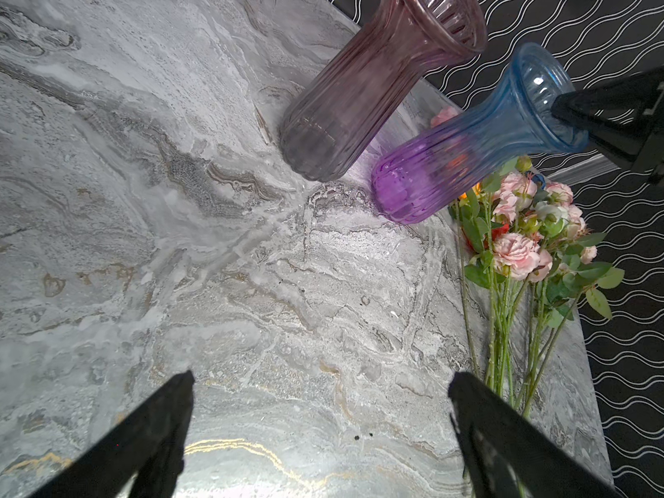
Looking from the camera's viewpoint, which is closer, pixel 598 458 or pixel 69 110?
pixel 69 110

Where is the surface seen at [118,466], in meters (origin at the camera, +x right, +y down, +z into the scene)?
(-0.049, 0.046, 0.064)

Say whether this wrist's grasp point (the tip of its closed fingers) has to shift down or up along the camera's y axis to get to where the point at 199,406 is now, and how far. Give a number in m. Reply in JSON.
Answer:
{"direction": "down", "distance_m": 0.080}

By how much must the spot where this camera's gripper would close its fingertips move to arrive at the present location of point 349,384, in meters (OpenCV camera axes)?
(0.022, 0.096, 0.222)

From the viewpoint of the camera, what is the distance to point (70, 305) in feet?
0.699

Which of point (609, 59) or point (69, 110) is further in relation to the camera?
point (609, 59)

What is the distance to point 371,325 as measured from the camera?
354 millimetres

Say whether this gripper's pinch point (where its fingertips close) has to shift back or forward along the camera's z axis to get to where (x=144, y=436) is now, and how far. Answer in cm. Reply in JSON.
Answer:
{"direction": "back", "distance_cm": 2.5}

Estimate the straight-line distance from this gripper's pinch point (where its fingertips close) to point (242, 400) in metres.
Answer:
0.200

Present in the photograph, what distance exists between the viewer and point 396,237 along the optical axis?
0.415 meters

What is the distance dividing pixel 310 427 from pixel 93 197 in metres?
0.285

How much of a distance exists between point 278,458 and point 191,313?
5.86 inches

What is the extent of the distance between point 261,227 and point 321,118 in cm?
12.5

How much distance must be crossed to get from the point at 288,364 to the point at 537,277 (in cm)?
48.0

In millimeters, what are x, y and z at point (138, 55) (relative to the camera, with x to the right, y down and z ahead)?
(-206, -193, 281)

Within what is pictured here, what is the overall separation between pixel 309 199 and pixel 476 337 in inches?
13.15

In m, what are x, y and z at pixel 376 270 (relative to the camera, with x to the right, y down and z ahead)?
(0.059, 0.026, 0.379)

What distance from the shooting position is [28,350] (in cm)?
19.6

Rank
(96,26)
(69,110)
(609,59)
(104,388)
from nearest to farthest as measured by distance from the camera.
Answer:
1. (104,388)
2. (69,110)
3. (96,26)
4. (609,59)

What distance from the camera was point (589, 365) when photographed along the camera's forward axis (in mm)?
686

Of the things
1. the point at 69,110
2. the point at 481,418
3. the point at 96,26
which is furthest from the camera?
the point at 96,26

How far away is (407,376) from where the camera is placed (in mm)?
364

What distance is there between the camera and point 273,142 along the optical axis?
1.123ft

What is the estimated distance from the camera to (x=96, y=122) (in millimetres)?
249

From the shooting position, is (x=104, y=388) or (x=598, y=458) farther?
(x=598, y=458)

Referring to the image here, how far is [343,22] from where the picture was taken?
0.476 m

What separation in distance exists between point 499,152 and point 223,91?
317 mm
